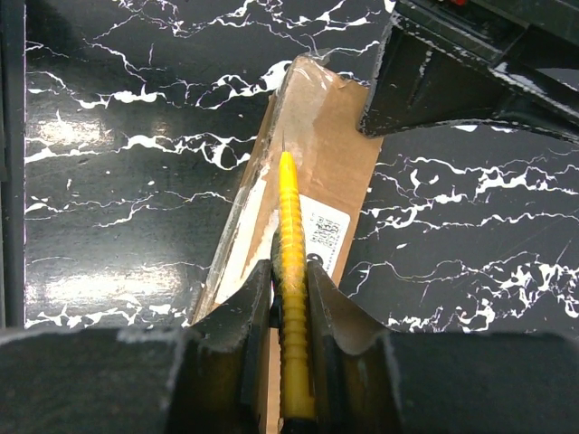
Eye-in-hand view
- What's the as-the-crow-flies distance from the surface at [142, 323] to the surface at [438, 272]? Use centimeters.
- I'd say 25.6 centimeters.
- What's the as-the-crow-flies distance from the surface at [152, 250] to the surface at [170, 49]? Use centimeters.
- I'd say 15.2 centimeters.
- What's the as-the-crow-flies distance from the surface at [297, 357] to the surface at [546, 294]? Use centimeters.
- I'd say 37.2 centimeters.
- Give me the range from the camera to the surface at [170, 49]. Use centimeters.
- The camera is 26.6 centimeters from the surface at [170, 49].
- Which is farther from the spot the photo was taken from, the surface at [438, 272] or the surface at [186, 135]?
- It's the surface at [438, 272].
- What's the depth to the surface at [297, 357]? Use centimeters.
- That's 10.0 centimeters.
- Tell me if the surface at [152, 250] is farther away than the surface at [546, 294]. Write 1 for yes and 0 for no.
- 0
